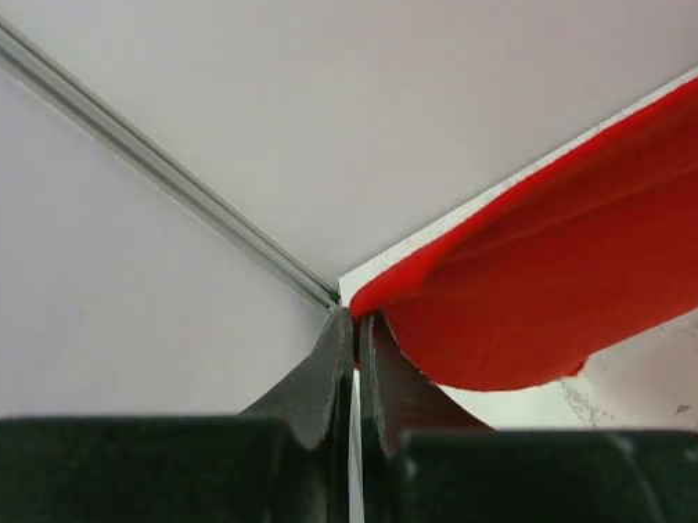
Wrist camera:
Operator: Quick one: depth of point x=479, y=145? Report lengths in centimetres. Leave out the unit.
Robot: 73.9
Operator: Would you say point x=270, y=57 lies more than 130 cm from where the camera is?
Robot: no
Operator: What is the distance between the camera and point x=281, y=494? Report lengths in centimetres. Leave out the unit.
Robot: 3.9
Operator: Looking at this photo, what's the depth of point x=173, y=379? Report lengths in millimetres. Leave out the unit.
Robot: 546
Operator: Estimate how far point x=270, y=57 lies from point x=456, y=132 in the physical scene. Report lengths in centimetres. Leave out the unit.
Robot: 26.1
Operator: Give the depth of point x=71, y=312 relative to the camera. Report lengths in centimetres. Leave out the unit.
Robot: 48.3
